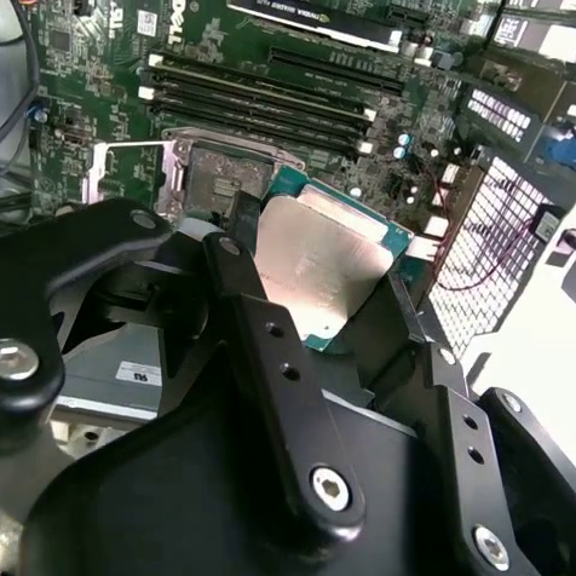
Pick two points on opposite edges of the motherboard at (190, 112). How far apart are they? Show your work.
Real size ≈ 28.3 cm
Opposite edges: (41, 112), (454, 112)
Apparent size = 454 − 41 = 413 px
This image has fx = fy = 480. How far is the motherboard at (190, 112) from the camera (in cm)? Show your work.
Distance = focal length × real size ÷ apparent size = 480 × 28.3 ÷ 413 = 32.9 cm
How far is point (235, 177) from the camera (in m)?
0.349
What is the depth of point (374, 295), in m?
0.149
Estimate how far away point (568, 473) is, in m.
0.093
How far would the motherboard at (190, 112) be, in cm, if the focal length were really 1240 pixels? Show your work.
Distance = focal length × real size ÷ apparent size = 1240 × 28.3 ÷ 413 = 85.0 cm
